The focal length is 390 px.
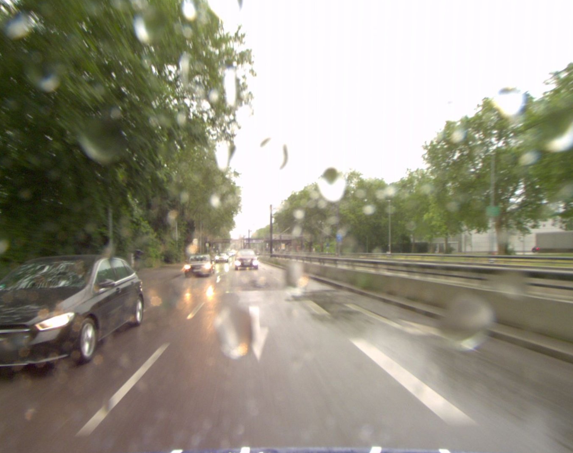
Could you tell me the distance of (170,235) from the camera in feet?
161

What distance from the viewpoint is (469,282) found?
7898mm

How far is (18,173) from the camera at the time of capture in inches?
583

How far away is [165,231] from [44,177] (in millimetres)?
26632

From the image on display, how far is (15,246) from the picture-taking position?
13713 mm

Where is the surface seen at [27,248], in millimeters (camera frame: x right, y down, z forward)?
(-10347, 856, 14313)

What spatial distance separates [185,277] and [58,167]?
36.0 feet

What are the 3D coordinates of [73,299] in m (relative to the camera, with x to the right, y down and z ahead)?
(-3.15, 1.07, 5.31)

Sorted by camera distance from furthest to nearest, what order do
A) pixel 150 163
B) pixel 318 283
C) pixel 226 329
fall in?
pixel 150 163
pixel 318 283
pixel 226 329

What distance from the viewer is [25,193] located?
1457 centimetres

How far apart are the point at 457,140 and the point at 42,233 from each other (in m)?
49.4

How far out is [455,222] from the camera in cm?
8150

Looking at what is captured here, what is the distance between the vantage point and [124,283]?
7.21 m

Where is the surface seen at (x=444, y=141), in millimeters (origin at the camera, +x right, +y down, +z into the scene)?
(19090, -10328, 51395)

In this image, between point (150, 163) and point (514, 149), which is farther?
point (514, 149)

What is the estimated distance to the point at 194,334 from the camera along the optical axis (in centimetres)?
755

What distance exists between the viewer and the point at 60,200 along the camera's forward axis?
16.1 metres

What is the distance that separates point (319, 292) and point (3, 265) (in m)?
12.2

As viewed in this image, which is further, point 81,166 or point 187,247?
point 187,247

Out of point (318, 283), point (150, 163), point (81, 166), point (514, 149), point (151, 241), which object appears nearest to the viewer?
point (318, 283)

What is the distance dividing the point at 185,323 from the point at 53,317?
157 inches

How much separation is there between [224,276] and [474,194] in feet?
167

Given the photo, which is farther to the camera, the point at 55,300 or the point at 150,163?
the point at 150,163
